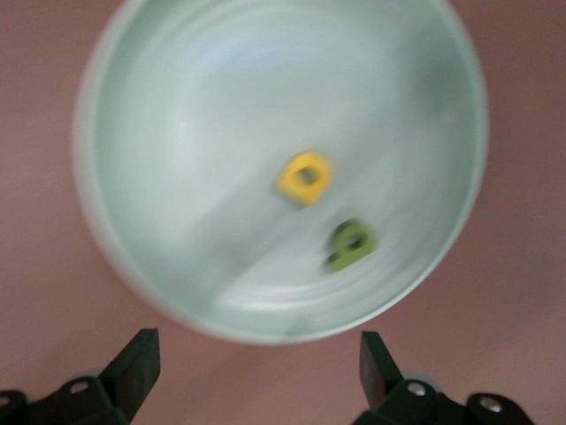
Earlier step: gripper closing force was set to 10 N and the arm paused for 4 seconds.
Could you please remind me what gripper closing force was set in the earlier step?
The gripper closing force was set to 10 N.
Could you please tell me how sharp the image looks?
Rather blurry and soft.
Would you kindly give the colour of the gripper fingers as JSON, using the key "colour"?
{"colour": "black"}
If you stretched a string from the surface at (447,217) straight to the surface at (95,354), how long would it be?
~9.1 inches
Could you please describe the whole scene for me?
A round, pale green dish sits on a pinkish surface, with two small pieces inside it, one yellow and one green, each with a hole. Two dark gripper fingers reach in from the bottom corners of the view.
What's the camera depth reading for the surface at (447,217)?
~7.8 inches
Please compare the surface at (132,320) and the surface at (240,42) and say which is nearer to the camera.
the surface at (240,42)
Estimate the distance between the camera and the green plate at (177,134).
~6.8 inches
